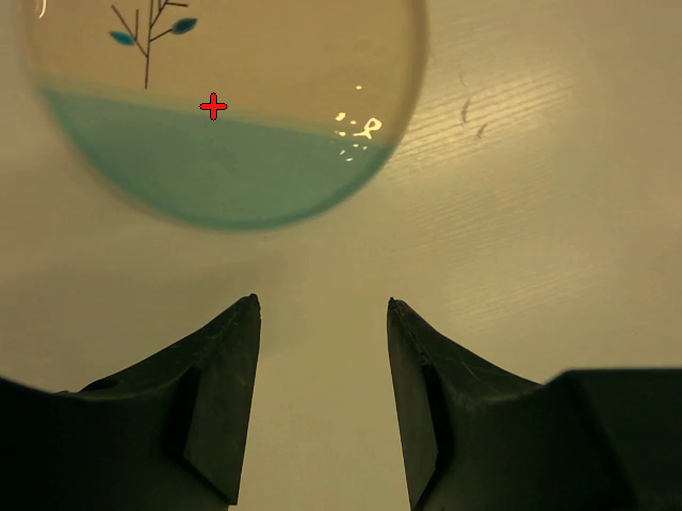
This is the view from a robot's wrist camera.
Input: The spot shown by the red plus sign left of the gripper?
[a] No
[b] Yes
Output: b
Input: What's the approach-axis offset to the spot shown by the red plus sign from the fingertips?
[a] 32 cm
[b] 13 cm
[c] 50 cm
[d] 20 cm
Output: b
